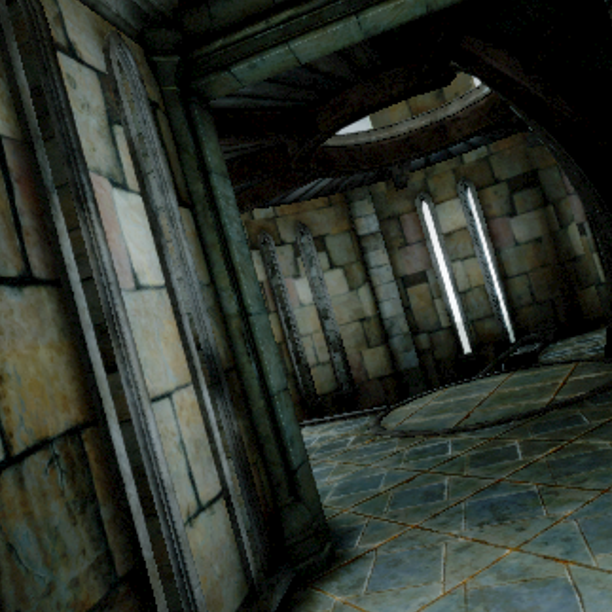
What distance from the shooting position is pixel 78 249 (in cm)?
290

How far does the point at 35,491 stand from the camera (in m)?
2.16

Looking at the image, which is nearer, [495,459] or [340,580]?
[340,580]

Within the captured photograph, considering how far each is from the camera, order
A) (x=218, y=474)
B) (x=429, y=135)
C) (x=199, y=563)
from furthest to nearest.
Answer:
(x=429, y=135)
(x=218, y=474)
(x=199, y=563)

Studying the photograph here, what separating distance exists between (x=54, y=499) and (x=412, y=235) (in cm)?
1135

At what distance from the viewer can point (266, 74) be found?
4.73 m

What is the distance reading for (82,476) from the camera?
7.94 feet

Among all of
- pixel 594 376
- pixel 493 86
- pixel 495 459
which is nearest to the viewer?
pixel 495 459

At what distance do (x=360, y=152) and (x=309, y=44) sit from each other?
570 cm

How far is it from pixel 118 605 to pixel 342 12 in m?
3.87

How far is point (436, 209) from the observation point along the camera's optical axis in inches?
504

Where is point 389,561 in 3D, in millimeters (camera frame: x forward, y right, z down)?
(3993, 543, 1673)

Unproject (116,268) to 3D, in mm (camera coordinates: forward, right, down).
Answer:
(3097, -973, -195)

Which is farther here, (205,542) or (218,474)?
(218,474)

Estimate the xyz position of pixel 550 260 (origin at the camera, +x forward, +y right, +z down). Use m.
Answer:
(11.99, 4.81, -0.90)

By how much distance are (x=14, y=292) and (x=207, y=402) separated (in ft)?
4.86

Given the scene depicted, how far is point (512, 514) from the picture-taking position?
4.19 metres

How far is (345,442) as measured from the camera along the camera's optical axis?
808cm

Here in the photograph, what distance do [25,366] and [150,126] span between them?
6.97 feet

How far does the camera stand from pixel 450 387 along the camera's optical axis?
10068 millimetres

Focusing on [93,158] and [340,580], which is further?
[340,580]

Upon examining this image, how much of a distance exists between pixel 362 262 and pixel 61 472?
1089cm

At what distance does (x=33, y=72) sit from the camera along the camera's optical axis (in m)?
2.93
